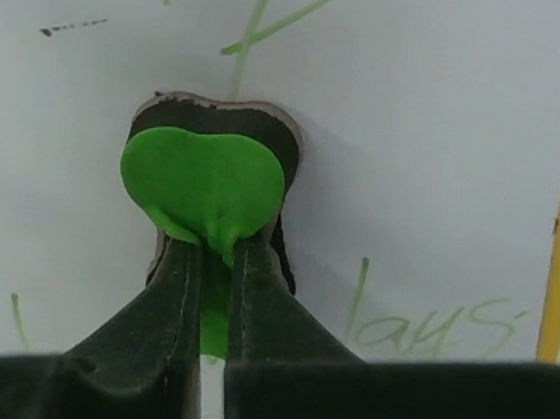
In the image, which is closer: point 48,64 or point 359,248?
point 48,64

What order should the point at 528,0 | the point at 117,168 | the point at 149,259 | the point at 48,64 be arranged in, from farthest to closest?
the point at 149,259
the point at 117,168
the point at 48,64
the point at 528,0

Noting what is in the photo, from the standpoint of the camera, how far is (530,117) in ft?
0.434

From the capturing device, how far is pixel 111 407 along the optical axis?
1.72 inches

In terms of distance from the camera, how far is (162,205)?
0.132 meters

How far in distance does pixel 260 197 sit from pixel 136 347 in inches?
2.08

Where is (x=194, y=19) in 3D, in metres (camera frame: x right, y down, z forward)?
(-0.017, -0.038, 0.124)

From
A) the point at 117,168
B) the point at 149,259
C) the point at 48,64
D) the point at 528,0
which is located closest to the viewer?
the point at 528,0

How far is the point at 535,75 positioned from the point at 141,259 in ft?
0.373

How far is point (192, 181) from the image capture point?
5.07 inches

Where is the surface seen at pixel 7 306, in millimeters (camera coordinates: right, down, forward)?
(-89, 31, 202)

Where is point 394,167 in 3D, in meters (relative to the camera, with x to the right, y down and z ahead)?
(0.026, -0.010, 0.146)

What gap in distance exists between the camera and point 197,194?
13.0 cm

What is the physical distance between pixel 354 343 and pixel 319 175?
0.066 meters

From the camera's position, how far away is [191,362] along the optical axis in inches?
3.22

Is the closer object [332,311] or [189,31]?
[189,31]

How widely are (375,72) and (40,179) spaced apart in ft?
0.299

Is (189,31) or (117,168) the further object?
(117,168)

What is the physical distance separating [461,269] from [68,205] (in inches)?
4.17

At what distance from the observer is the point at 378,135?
13.9cm

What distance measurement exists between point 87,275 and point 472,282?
110 mm

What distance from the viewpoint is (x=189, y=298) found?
0.102 metres

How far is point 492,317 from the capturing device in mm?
180
